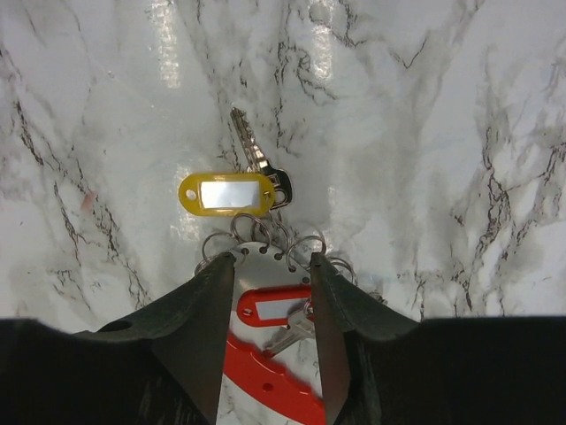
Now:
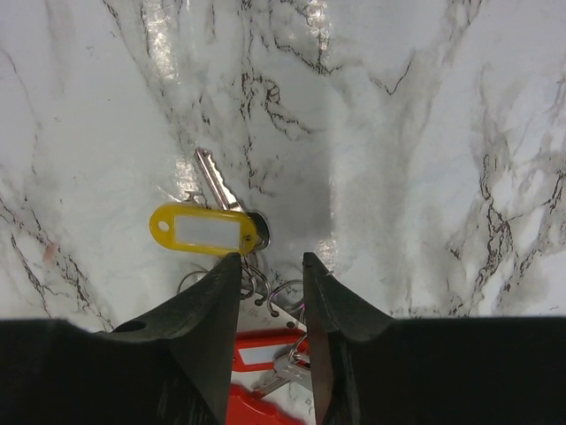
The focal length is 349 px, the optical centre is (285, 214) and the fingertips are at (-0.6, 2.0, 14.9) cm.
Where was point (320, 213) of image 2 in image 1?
[339, 175]
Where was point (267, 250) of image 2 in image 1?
[288, 207]
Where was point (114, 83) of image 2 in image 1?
[165, 45]
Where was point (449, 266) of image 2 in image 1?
[453, 231]
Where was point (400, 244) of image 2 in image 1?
[409, 208]
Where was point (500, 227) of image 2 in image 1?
[500, 197]
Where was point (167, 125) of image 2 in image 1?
[209, 85]
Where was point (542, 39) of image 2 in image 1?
[540, 25]
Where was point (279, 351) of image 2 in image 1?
[293, 306]
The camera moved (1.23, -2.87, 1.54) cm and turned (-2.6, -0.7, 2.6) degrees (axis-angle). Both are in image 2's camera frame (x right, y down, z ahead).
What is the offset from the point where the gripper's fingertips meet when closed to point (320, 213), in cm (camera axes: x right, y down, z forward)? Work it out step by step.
Match in image 1: (339, 175)
Lens distortion: small
Corrected for the turn = (339, 175) rotated by (2.6, 0.7, -2.6) degrees = (342, 156)
Disparity in y = 156 - 213 = -57 px
Pixels from centre = 156 - 214 = -58 px
Depth = (focal length * move down - pixels from centre * move ahead) / disparity = (349 * (-2.87) - (-58) * 1.54) / (-57) = (-1001.63 - (-89.32)) / (-57) = -912.31 / (-57) = 16.0 cm
Right of the camera = (x - centre x) * depth / focal length = (320 - 285) * 16.0 / 349 = 1.6 cm
Down from the camera = (y - centre y) * depth / focal length = (213 - 214) * 16.0 / 349 = 0.0 cm
Offset = (right, down, depth) - fingertips = (1.6, 0.0, 16.0) - (-0.6, 2.0, 14.9) = (2.2, -2.0, 1.1) cm
Is that point where the fingertips would close? no
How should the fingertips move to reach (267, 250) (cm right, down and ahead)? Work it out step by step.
Match in image 1: (288, 207)
Lens distortion: small
Corrected for the turn = (288, 207) rotated by (2.6, 0.7, -2.6) degrees = (292, 191)
Disparity in y = 191 - 250 = -59 px
Pixels from centre = 191 - 214 = -23 px
Depth = (focal length * move down - pixels from centre * move ahead) / disparity = (349 * (-2.87) - (-23) * 1.54) / (-59) = (-1001.63 - (-35.42)) / (-59) = -966.21 / (-59) = 16.4 cm
Right of the camera = (x - centre x) * depth / focal length = (267 - 285) * 16.4 / 349 = -0.8 cm
Down from the camera = (y - centre y) * depth / focal length = (250 - 214) * 16.4 / 349 = 1.7 cm
Offset = (right, down, depth) - fingertips = (-0.8, 1.7, 16.4) - (-0.6, 2.0, 14.9) = (-0.2, -0.3, 1.5) cm
Is that point where the fingertips would close? maybe
